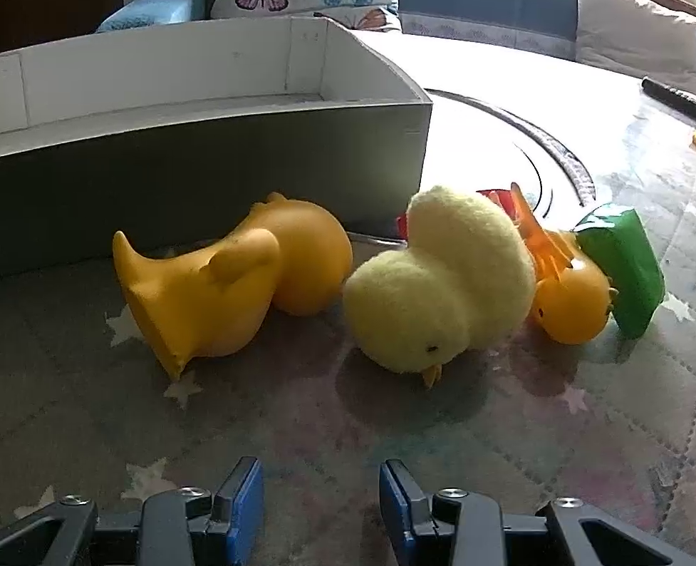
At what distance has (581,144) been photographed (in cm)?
42.5

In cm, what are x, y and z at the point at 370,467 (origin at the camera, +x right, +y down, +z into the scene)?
(0.8, 6.4, 17.7)

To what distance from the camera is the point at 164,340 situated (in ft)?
0.562

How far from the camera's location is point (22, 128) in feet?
1.146

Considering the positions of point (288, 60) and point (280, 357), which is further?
point (288, 60)

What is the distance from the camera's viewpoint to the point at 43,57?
12.63 inches

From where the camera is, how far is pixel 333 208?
0.276 meters

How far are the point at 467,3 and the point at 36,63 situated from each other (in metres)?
1.832

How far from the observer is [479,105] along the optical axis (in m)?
0.461

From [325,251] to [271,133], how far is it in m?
0.064

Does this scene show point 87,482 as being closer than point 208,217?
Yes

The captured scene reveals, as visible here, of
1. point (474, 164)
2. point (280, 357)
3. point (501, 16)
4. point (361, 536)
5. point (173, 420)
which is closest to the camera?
point (361, 536)

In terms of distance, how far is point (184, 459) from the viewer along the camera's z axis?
0.171 metres

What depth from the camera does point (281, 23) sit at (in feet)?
1.217

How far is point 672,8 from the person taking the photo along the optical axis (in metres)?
2.043

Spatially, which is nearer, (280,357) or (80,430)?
(80,430)

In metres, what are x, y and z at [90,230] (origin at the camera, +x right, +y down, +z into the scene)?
(-0.122, -0.027, 0.232)

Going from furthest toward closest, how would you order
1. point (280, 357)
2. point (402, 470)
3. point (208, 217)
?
point (208, 217) → point (280, 357) → point (402, 470)

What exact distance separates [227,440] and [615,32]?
217.9 centimetres

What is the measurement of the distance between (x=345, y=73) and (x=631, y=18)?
1965mm

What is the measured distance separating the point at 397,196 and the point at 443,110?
191mm

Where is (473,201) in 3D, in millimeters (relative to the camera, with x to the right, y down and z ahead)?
(49, -32, 201)

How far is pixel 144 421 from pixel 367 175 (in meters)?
0.161
